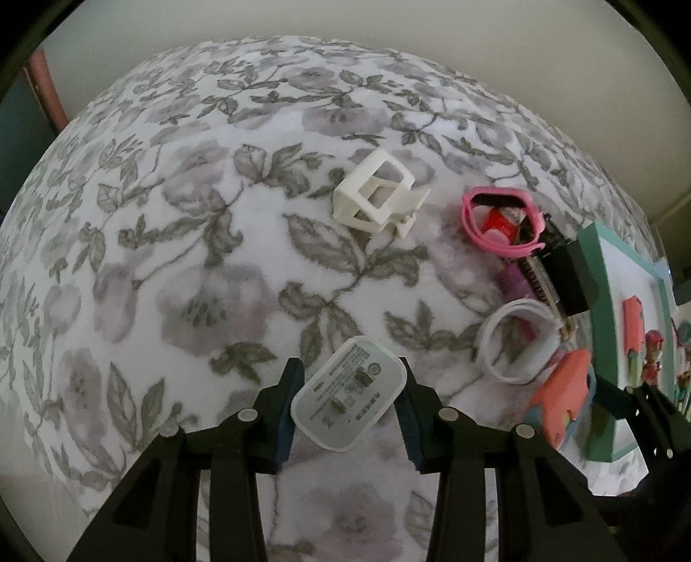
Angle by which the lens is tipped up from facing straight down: 22 deg
